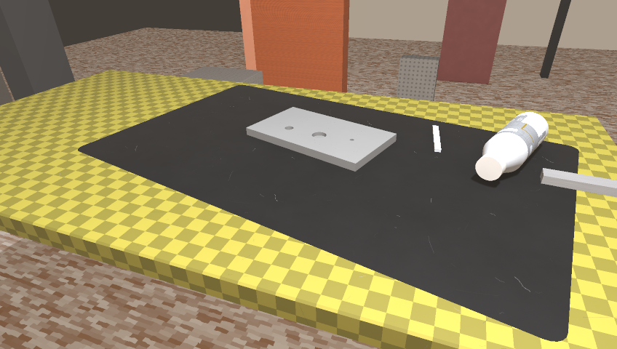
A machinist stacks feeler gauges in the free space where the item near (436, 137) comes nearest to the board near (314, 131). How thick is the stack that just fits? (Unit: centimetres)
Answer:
5 cm
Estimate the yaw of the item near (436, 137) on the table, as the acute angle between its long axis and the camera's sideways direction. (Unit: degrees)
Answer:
76°
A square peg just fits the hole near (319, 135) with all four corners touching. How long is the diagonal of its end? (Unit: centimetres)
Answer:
2 cm
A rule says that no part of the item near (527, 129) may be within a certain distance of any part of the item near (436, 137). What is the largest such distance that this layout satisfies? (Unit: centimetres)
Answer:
6 cm
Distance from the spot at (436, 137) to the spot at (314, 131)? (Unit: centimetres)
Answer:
18 cm
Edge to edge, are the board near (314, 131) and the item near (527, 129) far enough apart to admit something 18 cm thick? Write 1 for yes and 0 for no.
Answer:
0
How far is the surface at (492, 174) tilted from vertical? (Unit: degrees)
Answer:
0°
